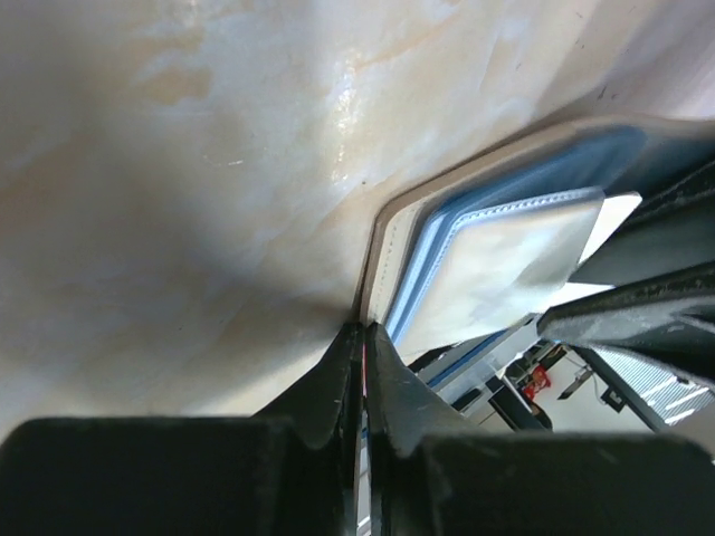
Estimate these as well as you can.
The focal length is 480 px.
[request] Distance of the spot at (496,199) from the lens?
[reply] about 11.6 centimeters
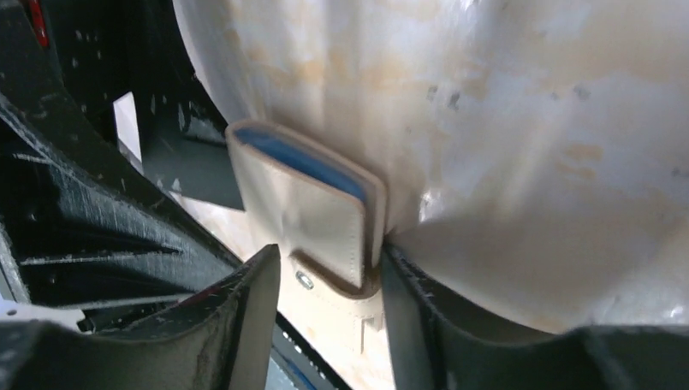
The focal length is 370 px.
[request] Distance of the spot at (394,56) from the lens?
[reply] about 9.9 centimeters
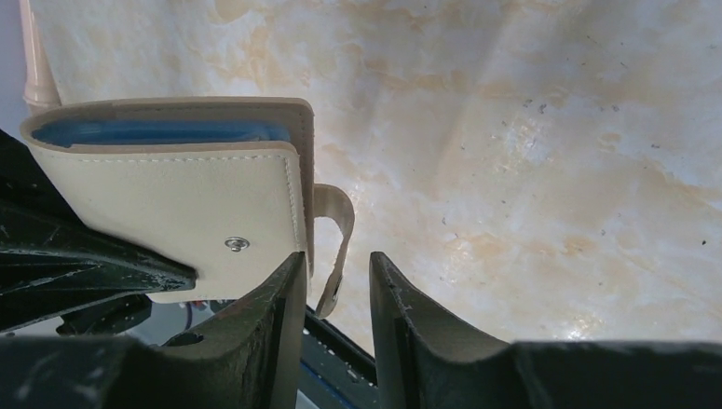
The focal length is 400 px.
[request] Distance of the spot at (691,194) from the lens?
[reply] about 16.8 centimeters
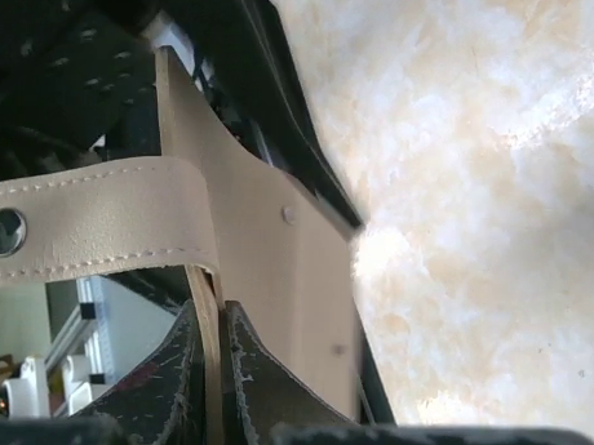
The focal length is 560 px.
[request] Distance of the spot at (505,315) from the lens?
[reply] about 33.0 centimeters
